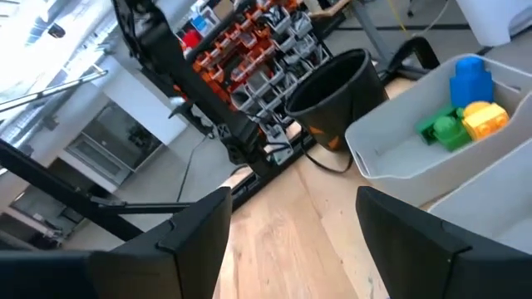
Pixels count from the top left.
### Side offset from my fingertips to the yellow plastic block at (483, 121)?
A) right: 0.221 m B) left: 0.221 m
A

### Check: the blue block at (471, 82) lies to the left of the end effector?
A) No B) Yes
A

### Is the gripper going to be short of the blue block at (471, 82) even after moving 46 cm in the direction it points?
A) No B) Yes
A

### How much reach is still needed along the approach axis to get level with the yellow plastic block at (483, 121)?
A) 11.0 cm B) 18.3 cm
B

